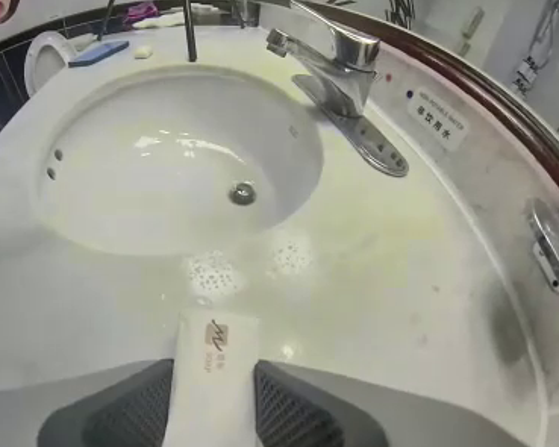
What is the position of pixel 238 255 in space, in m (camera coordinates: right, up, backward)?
(-0.027, -0.021, -0.151)

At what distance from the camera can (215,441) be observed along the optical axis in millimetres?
75

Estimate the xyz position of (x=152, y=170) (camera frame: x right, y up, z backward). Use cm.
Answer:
(-21.0, 9.5, -34.2)

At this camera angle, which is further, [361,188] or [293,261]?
[361,188]

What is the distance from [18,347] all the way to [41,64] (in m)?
1.464

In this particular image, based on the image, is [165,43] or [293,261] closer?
[293,261]

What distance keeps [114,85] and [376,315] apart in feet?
1.606

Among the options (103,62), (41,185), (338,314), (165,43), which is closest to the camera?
(338,314)

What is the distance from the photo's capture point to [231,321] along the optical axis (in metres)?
0.101

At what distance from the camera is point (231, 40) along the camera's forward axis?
1.817 ft

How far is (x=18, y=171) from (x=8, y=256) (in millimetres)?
124

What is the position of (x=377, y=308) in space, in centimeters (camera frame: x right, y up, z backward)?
(7.1, -5.8, -15.5)

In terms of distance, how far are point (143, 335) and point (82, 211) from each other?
0.749ft

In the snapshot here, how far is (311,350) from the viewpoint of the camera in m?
0.126

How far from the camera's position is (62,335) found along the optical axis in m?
0.084

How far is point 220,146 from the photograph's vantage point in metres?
0.420

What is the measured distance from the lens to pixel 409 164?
29.0 cm

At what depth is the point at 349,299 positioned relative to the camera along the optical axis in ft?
0.505

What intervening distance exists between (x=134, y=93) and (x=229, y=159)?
22.0 centimetres

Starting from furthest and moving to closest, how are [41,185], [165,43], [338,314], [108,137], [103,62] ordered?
[165,43] > [103,62] > [108,137] > [41,185] > [338,314]

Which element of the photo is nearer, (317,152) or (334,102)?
(317,152)

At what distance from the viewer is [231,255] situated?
149 mm

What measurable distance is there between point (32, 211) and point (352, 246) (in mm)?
273
